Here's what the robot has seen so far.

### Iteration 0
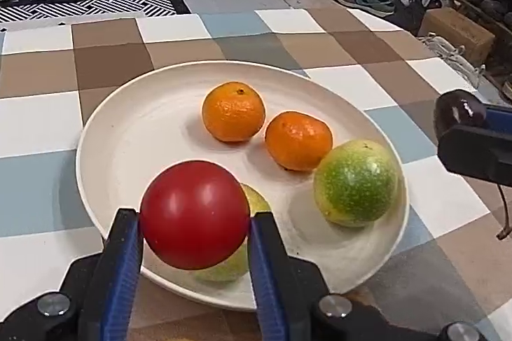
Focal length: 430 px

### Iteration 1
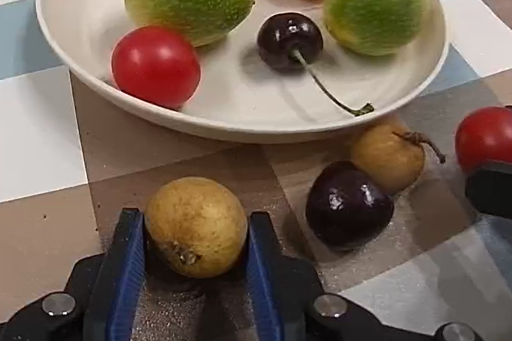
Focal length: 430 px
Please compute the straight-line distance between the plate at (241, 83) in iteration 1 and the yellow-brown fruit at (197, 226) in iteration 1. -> 0.081 m.
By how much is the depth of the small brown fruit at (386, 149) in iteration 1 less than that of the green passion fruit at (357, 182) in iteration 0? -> 0.078 m.
